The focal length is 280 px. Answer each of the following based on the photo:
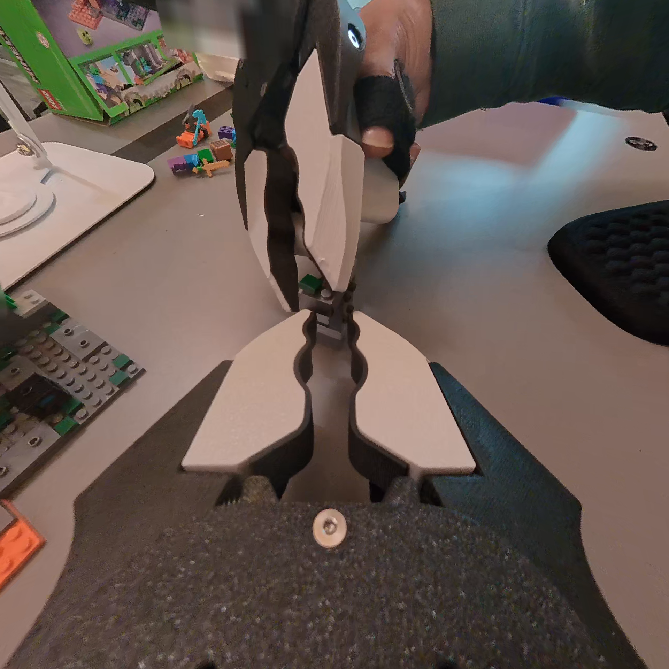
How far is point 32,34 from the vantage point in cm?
28.0

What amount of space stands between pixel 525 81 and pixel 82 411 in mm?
324

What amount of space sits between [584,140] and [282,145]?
422mm

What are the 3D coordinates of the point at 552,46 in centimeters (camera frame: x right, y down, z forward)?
(12.3, -16.2, 15.8)

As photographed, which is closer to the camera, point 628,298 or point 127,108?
point 628,298

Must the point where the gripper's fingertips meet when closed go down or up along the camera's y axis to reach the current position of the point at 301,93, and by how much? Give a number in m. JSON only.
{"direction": "up", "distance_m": 0.091}

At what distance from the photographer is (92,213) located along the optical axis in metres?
0.248

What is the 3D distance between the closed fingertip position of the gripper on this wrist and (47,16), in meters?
0.424

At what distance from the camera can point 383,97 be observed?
0.115 metres

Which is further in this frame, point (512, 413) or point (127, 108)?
point (127, 108)

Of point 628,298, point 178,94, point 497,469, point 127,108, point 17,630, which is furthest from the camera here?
point 178,94

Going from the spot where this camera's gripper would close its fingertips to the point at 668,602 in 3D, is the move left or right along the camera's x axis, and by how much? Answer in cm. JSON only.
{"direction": "right", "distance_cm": 14.7}

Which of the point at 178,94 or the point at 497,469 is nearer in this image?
the point at 497,469

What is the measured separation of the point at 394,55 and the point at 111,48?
0.394m

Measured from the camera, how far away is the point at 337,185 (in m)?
0.106

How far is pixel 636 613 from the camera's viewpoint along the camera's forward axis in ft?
0.396

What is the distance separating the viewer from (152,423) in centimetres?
15.8

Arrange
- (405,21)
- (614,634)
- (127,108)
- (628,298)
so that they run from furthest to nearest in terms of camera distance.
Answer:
(127,108)
(628,298)
(405,21)
(614,634)

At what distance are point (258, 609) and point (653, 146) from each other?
0.583 meters

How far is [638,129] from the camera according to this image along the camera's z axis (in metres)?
0.376

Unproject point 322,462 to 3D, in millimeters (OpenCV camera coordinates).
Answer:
(-7, 68, 150)

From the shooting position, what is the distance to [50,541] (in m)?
0.129

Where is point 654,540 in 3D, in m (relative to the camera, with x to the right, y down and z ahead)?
(0.153, 0.099, 0.135)

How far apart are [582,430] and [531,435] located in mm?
31

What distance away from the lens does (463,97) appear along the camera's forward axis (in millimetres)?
176

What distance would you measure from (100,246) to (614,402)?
38.6 cm

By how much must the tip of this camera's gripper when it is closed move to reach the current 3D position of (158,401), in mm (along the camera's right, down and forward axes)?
(-102, 48, 21)
